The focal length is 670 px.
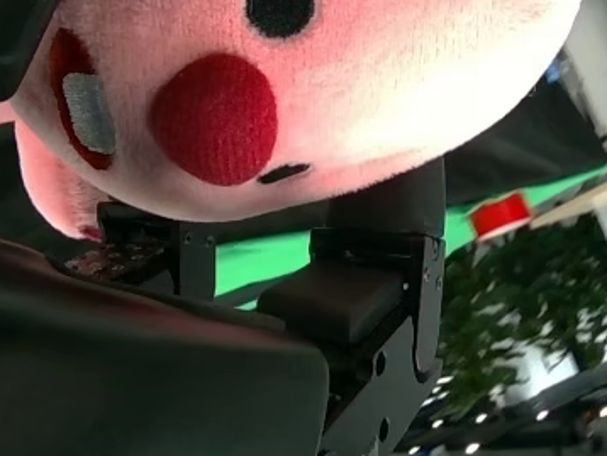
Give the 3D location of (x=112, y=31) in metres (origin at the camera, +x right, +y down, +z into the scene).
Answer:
(-0.023, -0.023, 0.079)

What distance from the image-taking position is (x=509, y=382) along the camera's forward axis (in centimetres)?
479.1

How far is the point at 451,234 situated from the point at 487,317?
4.006 metres

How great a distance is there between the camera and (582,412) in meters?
4.118

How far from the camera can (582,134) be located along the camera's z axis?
1048mm

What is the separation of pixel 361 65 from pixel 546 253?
200.93 inches

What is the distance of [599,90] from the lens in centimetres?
214.7

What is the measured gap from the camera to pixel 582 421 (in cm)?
412.2

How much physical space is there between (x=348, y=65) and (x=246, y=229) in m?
0.741

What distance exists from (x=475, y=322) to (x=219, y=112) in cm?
505.1

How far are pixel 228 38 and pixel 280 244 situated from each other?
77.9cm

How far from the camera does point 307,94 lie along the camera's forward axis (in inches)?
3.36

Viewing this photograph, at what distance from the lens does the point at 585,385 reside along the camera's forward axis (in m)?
4.363

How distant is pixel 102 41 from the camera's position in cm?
8.0

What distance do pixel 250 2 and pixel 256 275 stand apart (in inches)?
35.22

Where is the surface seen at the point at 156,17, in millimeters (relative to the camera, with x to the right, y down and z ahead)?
(-17, -25, 79)

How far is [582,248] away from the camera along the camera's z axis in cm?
476.8

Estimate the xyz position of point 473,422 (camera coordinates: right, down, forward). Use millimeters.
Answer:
(1183, 1347, 4661)
